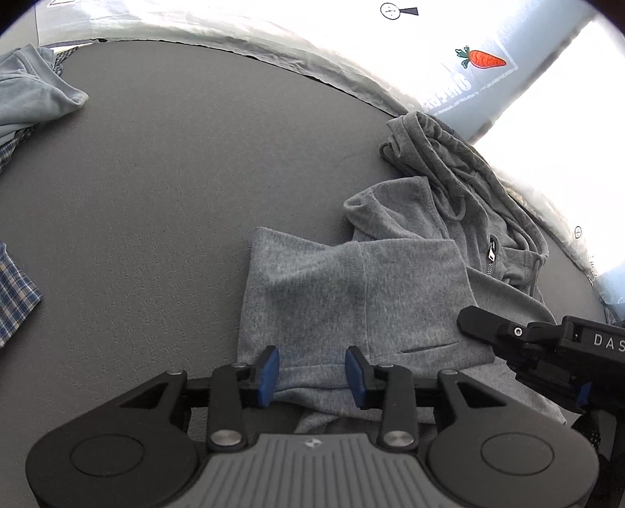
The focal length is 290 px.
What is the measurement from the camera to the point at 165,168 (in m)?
0.208

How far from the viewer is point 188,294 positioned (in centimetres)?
17.6

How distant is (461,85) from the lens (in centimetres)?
30.9

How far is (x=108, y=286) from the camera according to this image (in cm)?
15.8

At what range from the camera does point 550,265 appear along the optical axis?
0.402m

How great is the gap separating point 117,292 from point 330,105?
33.4 cm

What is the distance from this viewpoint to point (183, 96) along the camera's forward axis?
253mm

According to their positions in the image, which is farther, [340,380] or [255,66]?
[255,66]

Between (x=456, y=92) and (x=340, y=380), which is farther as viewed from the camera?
(x=456, y=92)

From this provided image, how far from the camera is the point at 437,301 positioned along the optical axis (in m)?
0.175

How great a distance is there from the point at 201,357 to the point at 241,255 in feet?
0.251

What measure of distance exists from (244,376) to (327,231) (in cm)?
16.1

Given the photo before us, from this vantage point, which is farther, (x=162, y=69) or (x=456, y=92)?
(x=456, y=92)

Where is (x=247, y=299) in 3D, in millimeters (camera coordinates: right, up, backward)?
(-37, -8, -166)

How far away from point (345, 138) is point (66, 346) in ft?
1.092

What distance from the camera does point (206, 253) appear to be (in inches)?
7.55

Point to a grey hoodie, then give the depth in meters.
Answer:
[391, 281], 0.175 meters

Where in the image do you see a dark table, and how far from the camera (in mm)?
(176, 187), 205 mm

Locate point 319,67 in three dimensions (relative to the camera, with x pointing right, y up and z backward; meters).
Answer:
(0.012, 0.331, -0.352)
